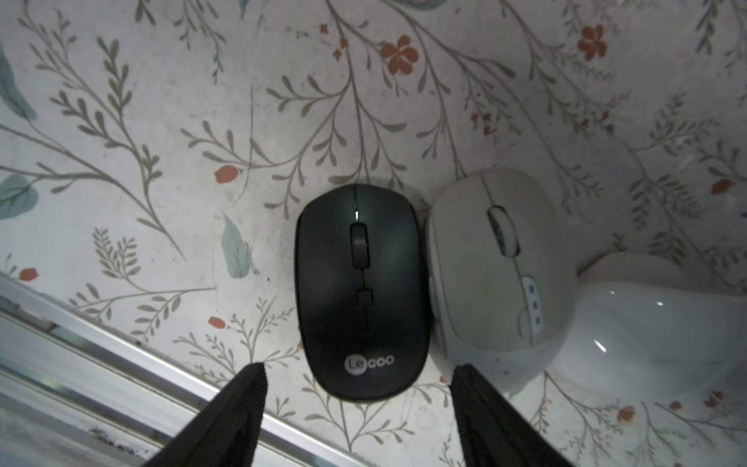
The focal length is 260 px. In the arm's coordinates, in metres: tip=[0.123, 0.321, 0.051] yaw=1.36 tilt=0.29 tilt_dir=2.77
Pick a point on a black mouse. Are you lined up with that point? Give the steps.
Black mouse: at (362, 269)
Spot straight below the gripper: (363, 353)
Offset right in the image ≈ -0.001 m
Offset up in the image ≈ 0.032 m
Image right, in the arm's axes = (cos(yaw), sin(yaw)) = (cos(1.36), sin(1.36)) = (0.209, 0.978)
Image up, in the arm's axes = (-sin(yaw), cos(yaw)) = (-0.978, 0.209)
Move = offset right × image right + offset up × image up = -0.001 × (0.209, 0.978) + 0.032 × (-0.978, 0.209) = (-0.032, 0.006) m
Target = tip + move = (0.123, 0.321) + (-0.032, 0.006) = (0.091, 0.327) m
Length of the move = √((-0.032)² + 0.006²) = 0.033 m
Lined up (within 0.02 m)? 0.033 ≥ 0.02, so no
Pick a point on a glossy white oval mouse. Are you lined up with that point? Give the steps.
Glossy white oval mouse: at (657, 337)
Spot straight below the gripper: (363, 353)
Offset right in the image ≈ 0.142 m
Offset up in the image ≈ -0.001 m
Image right, in the arm's axes = (cos(yaw), sin(yaw)) = (cos(1.36), sin(1.36)) = (0.209, 0.978)
Image up, in the arm's axes = (-sin(yaw), cos(yaw)) = (-0.978, 0.209)
Move = offset right × image right + offset up × image up = 0.142 × (0.209, 0.978) + (-0.001) × (-0.978, 0.209) = (0.031, 0.139) m
Target = tip + move = (0.123, 0.321) + (0.031, 0.139) = (0.154, 0.460) m
Length of the move = √(0.031² + 0.139²) = 0.142 m
Lined up (within 0.02 m)? 0.142 ≥ 0.02, so no
